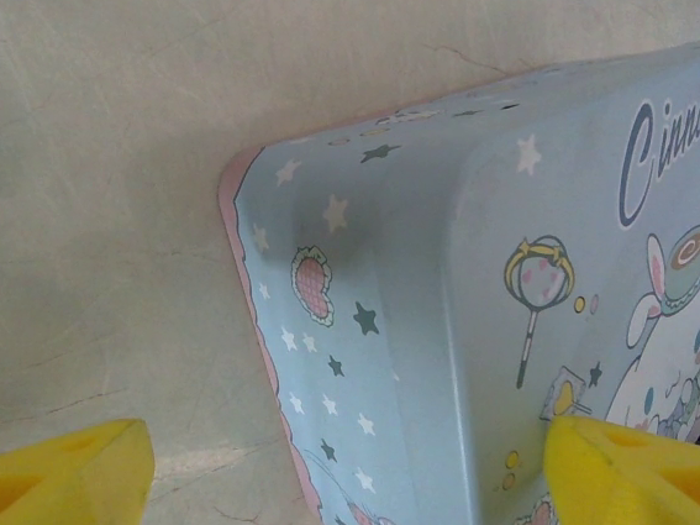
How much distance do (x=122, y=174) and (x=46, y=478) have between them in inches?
2.49

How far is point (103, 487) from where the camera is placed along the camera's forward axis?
7.6cm

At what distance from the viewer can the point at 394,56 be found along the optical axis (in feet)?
0.490

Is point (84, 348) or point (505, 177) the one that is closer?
point (505, 177)

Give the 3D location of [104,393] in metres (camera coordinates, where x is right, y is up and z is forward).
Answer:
(-0.057, -0.030, 0.111)

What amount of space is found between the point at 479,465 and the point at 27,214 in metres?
0.097

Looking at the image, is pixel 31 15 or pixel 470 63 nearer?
pixel 31 15

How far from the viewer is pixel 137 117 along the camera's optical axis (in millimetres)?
106

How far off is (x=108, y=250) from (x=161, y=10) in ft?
0.177

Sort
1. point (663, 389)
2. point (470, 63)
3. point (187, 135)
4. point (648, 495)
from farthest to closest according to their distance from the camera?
point (470, 63)
point (663, 389)
point (187, 135)
point (648, 495)

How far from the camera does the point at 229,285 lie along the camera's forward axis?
0.417ft

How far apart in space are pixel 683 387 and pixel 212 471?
14.3cm

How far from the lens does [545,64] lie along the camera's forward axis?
20.1cm

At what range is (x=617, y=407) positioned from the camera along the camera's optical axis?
11.6 cm

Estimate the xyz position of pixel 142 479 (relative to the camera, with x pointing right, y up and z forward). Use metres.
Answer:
(-0.039, -0.041, 0.090)

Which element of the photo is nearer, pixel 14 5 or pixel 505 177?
pixel 505 177

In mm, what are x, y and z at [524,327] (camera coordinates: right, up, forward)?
(28, -11, 79)

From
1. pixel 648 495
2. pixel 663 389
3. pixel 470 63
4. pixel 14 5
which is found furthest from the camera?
pixel 470 63

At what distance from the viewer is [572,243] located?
0.275 ft

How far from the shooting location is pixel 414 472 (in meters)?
0.088

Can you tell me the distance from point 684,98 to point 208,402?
13.3 cm

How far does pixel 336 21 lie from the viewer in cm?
13.3
